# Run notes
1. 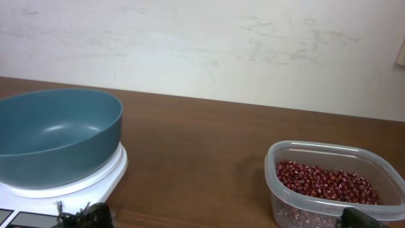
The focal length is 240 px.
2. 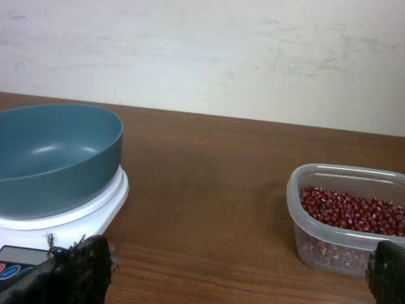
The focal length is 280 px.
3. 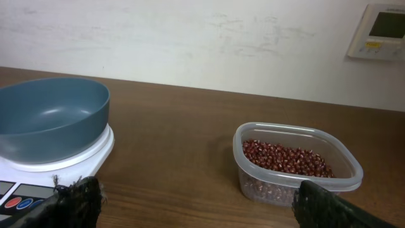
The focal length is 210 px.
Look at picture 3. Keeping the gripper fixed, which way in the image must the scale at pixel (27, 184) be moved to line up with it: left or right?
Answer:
right
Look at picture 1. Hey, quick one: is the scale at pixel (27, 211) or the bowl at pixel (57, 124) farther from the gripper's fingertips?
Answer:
bowl
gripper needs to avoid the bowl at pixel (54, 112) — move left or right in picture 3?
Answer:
right
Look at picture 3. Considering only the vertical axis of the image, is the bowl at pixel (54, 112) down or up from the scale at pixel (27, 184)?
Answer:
up
